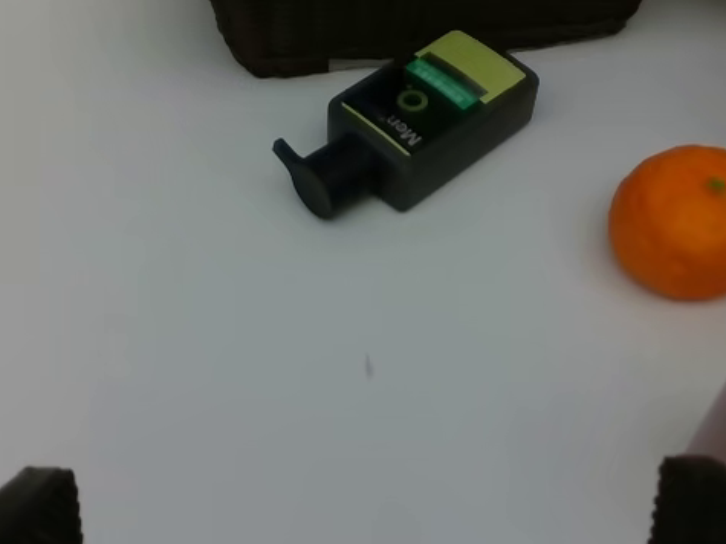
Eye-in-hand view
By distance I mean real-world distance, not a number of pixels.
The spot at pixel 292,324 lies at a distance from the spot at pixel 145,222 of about 99 millimeters.
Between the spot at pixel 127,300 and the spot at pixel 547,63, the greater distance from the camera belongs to the spot at pixel 547,63.
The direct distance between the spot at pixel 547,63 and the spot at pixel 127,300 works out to 278 millimeters.
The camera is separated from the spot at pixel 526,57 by 547 millimeters.
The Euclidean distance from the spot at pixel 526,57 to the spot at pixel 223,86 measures 177 millimeters.
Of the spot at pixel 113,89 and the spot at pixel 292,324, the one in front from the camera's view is the spot at pixel 292,324.
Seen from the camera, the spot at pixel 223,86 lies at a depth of 532 millimeters.
